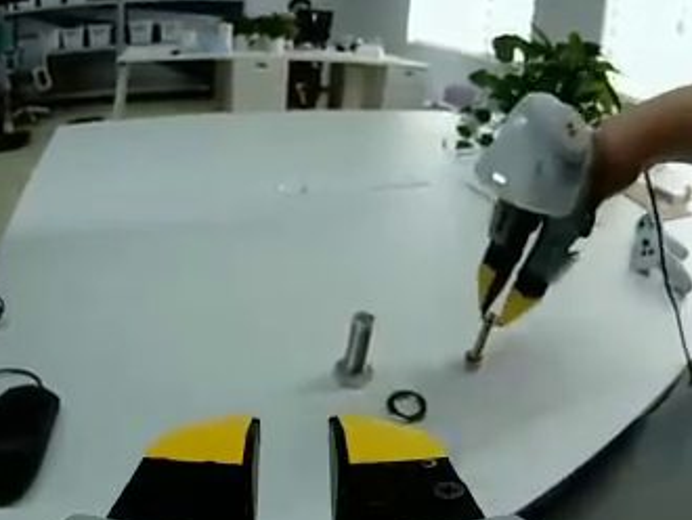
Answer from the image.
More than 170 millimeters between the camera and the surface at (514, 424)? Format: JSON
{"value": true}
Please report the distance between the lens and the surface at (3, 40). Give it in mm. Format: JSON
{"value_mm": 2792}
Compute the depth of the stud seen at (357, 342) in camera coordinates. Give it in mm. Format: JSON
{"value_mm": 370}
